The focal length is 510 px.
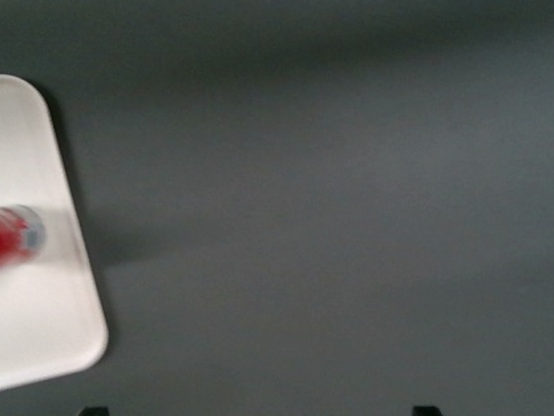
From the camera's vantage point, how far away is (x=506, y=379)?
1.718 feet

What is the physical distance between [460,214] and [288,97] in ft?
0.671

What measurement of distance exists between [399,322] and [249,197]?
195 mm

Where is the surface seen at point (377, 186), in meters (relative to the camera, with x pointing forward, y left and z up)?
(0.493, -0.097, 0.020)

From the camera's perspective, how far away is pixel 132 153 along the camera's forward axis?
0.462 m

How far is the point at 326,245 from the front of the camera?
0.490 m

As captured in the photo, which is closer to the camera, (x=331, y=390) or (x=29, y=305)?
(x=29, y=305)

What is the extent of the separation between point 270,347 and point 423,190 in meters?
0.213

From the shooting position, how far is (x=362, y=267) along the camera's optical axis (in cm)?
49.6

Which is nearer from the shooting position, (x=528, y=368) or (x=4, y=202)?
(x=4, y=202)

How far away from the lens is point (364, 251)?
1.625 ft

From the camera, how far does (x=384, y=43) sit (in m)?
0.487

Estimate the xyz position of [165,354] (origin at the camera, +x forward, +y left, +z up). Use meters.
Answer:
(0.475, 0.105, -0.138)

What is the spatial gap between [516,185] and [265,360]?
30.6cm

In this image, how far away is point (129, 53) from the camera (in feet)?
1.502

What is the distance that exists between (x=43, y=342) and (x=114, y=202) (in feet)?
0.468

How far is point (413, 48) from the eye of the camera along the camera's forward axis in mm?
491

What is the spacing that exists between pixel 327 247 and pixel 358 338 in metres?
0.097

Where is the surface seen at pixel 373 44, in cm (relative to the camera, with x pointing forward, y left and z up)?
(48.6, -9.1, 15.2)

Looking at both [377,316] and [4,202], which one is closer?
[4,202]

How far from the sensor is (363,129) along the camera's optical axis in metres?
0.489
